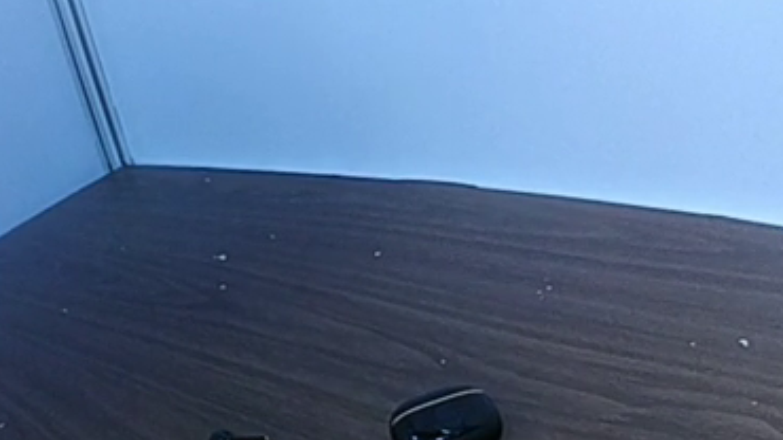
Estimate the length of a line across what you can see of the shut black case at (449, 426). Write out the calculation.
Real size ≈ 5.5 cm
Opposite edges: (390, 426), (502, 426)
Size in the image = 502 − 390 = 112 px
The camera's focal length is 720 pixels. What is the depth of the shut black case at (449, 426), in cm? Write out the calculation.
Depth = focal length × real size ÷ size in the image = 720 × 5.5 ÷ 112 = 35.4 cm
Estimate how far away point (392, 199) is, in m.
0.633
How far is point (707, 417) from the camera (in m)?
0.322
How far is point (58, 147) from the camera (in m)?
0.912
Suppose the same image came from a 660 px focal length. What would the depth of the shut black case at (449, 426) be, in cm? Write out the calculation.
Depth = focal length × real size ÷ size in the image = 660 × 5.5 ÷ 112 = 32.4 cm
